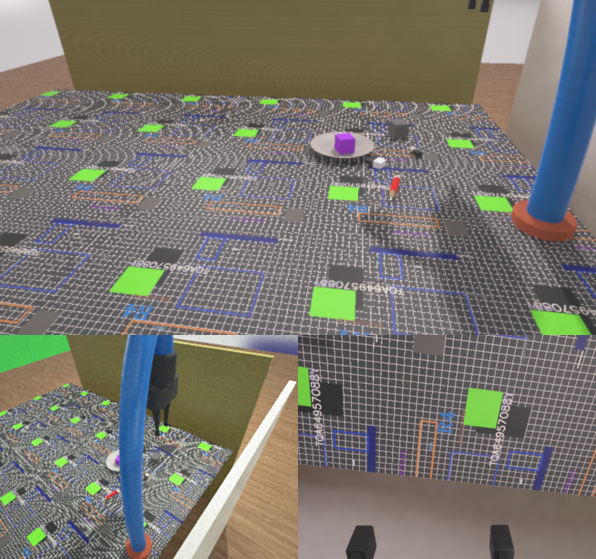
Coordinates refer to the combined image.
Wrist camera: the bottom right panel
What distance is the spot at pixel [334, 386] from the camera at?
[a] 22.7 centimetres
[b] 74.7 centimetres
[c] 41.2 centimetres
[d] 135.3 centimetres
c
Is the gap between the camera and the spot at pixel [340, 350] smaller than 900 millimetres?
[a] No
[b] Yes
b
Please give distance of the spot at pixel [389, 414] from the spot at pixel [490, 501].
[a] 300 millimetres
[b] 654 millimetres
a
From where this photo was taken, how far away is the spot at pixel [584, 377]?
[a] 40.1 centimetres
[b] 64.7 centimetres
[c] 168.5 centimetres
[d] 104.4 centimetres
a
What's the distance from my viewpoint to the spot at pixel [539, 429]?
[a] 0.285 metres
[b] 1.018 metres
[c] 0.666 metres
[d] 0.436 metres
d
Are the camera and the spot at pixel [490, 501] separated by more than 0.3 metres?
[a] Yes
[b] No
a
